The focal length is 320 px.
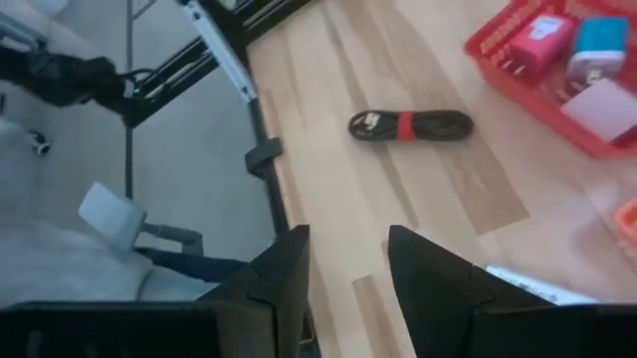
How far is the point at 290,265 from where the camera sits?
0.075m

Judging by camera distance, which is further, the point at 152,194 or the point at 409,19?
the point at 152,194

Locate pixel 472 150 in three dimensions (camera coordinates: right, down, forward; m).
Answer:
(0.149, -0.029, 0.312)

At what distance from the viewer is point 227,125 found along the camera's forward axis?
1.631 m

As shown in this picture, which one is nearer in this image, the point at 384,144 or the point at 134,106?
the point at 384,144

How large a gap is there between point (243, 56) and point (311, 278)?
0.358 meters

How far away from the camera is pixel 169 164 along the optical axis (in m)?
1.759

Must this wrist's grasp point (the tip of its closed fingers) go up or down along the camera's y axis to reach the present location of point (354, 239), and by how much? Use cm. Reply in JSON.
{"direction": "down", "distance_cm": 4.4}

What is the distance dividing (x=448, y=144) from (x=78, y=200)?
2.454 meters

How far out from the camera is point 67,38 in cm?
281.3

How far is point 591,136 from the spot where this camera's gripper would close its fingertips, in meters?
0.235

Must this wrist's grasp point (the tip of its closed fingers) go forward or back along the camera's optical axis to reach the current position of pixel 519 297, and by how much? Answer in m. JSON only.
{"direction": "back", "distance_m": 0.049}

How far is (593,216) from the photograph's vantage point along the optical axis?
0.254 meters

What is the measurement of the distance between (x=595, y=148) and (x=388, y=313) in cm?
22.0

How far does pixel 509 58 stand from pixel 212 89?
67.09 inches

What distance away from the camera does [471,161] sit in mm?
309

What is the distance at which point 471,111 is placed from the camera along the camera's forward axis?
323mm

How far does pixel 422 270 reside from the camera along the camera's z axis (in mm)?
79

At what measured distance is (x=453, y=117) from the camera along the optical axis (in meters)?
0.313

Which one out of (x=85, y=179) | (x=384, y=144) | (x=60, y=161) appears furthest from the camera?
(x=60, y=161)

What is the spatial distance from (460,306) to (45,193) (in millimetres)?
3033

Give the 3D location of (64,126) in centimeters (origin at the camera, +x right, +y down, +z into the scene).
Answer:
(-199.8, -42.2, 249.4)

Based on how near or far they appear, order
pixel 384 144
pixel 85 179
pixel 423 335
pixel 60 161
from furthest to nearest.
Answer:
pixel 60 161 > pixel 85 179 > pixel 384 144 > pixel 423 335

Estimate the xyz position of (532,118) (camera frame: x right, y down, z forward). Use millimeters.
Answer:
(197, -57, 295)

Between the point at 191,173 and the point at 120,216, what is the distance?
1021mm

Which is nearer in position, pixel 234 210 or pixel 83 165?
pixel 234 210

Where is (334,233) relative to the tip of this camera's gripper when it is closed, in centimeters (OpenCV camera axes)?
(0.6, 3.9, 24.5)
